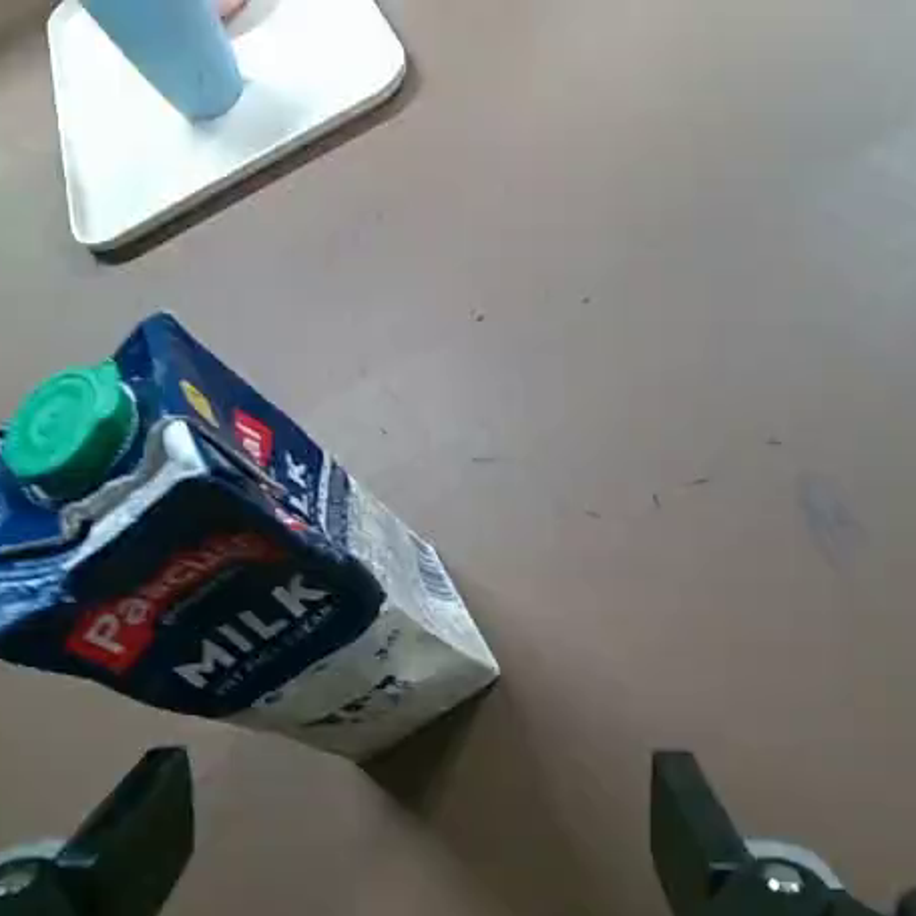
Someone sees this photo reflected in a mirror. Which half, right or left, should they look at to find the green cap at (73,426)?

Right

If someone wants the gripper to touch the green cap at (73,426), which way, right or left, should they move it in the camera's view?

Left

